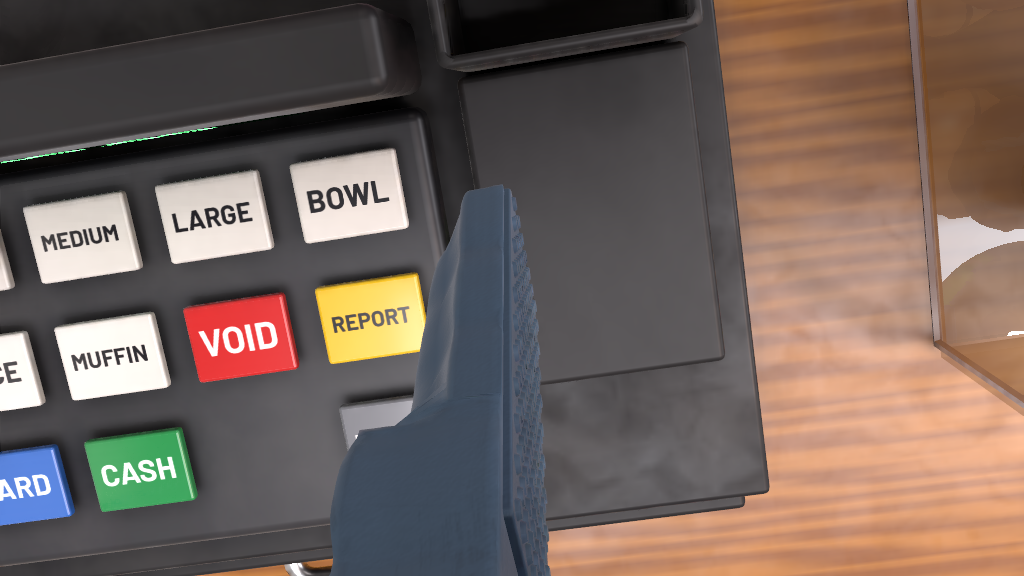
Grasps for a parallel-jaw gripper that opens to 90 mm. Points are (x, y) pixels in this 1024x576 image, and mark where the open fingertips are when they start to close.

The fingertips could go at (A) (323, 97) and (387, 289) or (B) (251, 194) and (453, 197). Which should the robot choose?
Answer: A

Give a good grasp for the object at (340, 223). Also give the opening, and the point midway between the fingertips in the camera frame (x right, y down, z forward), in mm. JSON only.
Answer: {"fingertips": [[339, 124], [366, 261]], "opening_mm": 55, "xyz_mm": [-63, -37, 381]}

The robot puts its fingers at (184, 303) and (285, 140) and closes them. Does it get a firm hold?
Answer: No

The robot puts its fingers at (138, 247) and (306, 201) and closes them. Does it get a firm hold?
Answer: No

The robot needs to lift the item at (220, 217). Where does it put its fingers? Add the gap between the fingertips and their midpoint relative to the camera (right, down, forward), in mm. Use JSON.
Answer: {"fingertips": [[209, 152], [234, 276]], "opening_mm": 50, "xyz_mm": [-116, -29, 386]}

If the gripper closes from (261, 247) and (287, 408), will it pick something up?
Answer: No

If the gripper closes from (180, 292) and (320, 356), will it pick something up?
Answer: Yes

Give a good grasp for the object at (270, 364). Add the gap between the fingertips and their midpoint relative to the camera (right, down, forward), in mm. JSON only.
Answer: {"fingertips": [[231, 275], [260, 390]], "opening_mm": 50, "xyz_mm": [-109, 19, 395]}

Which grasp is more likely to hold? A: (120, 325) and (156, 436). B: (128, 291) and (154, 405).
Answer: B

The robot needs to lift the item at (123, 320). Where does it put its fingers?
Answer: [[111, 297], [131, 407]]

